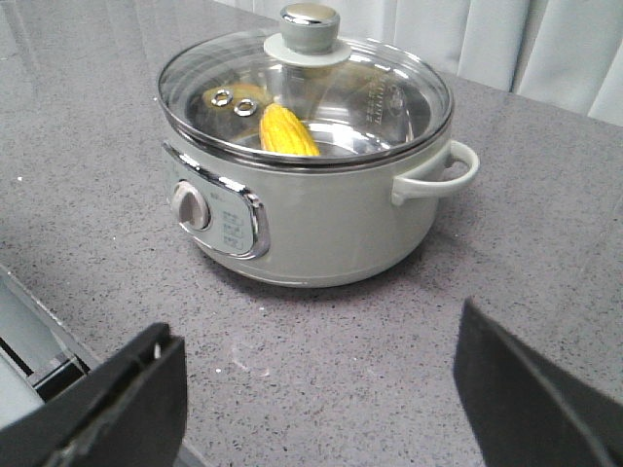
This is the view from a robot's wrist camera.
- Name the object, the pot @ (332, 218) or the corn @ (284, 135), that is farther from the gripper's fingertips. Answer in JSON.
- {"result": "corn"}
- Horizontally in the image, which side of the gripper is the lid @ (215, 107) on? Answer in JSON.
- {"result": "left"}
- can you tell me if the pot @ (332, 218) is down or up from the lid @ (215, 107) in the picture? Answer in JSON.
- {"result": "down"}
